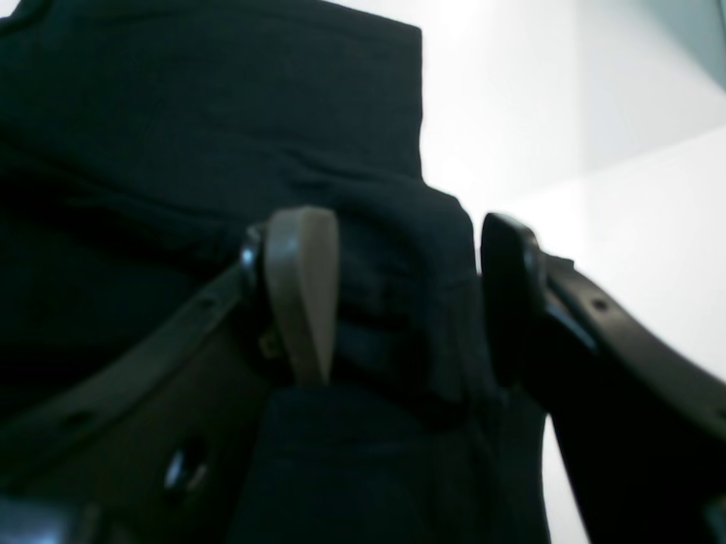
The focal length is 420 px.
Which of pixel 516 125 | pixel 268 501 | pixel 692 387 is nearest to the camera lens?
pixel 692 387

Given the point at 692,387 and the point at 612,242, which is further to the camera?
the point at 612,242

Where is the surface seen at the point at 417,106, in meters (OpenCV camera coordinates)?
(0.031, -0.091, 0.227)

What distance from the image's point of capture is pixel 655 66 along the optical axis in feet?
0.857

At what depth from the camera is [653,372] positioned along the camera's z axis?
0.058 m

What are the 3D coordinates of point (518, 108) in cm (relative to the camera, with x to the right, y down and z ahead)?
(9.3, -9.8, 23.8)

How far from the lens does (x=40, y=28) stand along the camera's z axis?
0.686ft

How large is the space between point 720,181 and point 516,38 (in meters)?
0.162

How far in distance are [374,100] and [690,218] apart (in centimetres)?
20.4

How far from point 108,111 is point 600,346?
22.5 cm

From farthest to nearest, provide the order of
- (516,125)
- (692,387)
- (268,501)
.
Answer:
(516,125), (268,501), (692,387)

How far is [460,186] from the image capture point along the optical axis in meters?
0.221

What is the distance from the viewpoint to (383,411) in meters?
0.159

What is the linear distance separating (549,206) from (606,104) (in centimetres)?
8.8

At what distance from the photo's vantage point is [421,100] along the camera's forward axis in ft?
0.754

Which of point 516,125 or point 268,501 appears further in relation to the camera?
point 516,125

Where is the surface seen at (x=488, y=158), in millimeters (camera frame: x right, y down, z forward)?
(71, -64, 227)

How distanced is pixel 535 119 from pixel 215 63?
17.8cm

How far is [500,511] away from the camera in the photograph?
0.154 m

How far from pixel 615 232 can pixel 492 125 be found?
0.310 feet

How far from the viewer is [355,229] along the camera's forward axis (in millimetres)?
174

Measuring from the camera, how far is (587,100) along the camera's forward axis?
0.245 m

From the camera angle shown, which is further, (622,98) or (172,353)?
(622,98)
